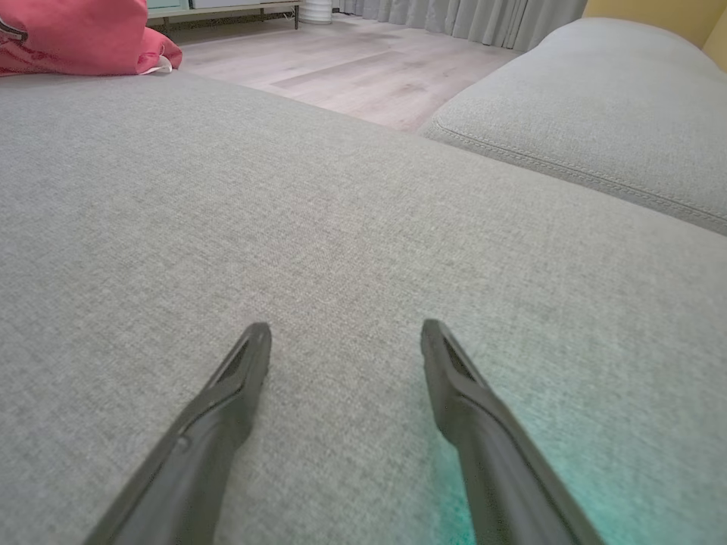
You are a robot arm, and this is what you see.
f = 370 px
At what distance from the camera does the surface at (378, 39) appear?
Looks like 2.768m.
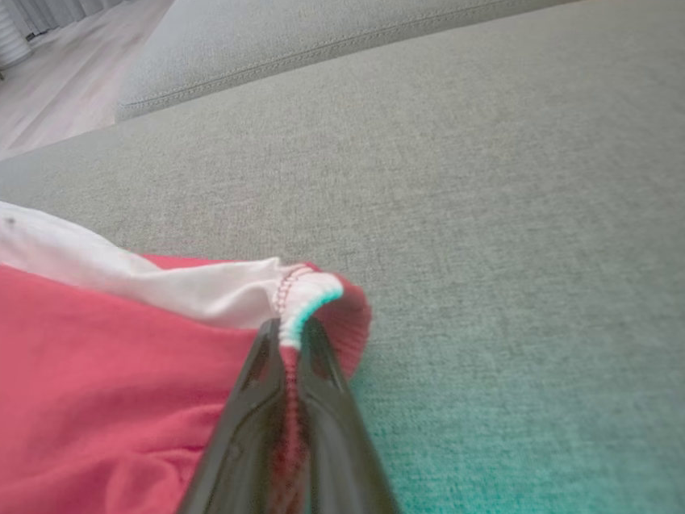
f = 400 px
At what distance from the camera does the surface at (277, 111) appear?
Looks like 0.230m.
